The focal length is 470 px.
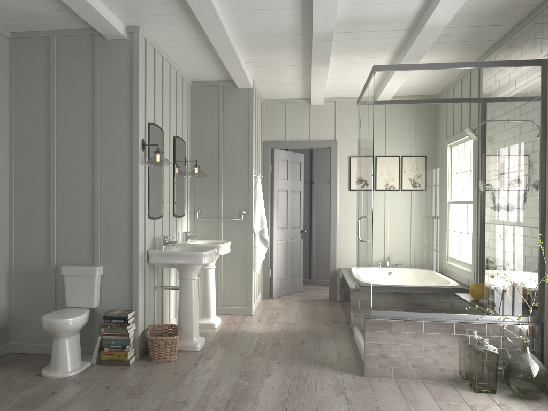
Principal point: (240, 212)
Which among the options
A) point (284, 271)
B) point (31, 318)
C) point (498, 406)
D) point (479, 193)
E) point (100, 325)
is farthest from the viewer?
point (284, 271)

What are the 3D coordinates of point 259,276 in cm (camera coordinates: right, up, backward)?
(25, -86, -637)

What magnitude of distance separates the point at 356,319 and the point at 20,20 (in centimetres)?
405

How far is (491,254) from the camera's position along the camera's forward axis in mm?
3479

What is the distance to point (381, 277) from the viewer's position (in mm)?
3591

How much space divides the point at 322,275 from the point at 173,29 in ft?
16.3

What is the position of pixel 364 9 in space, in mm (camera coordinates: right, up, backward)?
(934, 1536, -3578)

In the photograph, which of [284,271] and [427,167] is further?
[284,271]

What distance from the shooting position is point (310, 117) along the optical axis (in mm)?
6491

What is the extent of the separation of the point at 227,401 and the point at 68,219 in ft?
6.72

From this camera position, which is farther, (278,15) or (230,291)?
(230,291)

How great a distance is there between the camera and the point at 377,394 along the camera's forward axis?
3.25 metres

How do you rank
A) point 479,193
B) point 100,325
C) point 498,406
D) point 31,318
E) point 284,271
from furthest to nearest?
1. point 284,271
2. point 31,318
3. point 100,325
4. point 479,193
5. point 498,406

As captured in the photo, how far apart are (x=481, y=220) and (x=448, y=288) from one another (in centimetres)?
56

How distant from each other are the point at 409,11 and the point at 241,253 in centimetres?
313

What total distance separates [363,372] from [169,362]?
1.56 meters

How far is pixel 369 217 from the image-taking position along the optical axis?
377 centimetres

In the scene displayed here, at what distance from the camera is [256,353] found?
4.15m

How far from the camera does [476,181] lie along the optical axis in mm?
3488

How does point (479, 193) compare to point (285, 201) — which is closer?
point (479, 193)

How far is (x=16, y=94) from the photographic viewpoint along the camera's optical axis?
4.10 metres

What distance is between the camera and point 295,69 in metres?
5.15

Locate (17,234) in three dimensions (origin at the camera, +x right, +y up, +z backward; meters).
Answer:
(-1.94, -0.18, -4.11)
